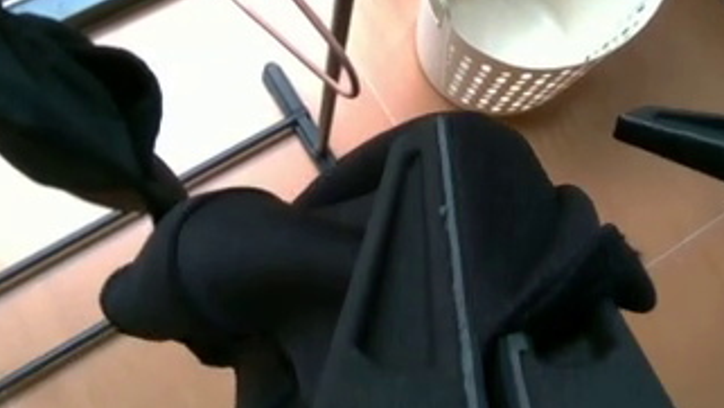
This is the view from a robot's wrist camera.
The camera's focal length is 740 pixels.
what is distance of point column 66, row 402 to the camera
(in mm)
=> Estimated at 1239 millimetres.
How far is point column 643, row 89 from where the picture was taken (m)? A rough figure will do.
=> It's roughly 1.49 metres from the lens.
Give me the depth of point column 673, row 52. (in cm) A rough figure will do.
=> Roughly 152 centimetres from the viewpoint.
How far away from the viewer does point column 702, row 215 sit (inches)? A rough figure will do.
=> 57 inches or so.
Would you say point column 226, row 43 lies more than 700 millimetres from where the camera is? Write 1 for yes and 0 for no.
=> 1
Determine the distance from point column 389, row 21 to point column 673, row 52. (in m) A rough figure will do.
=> approx 0.61 metres
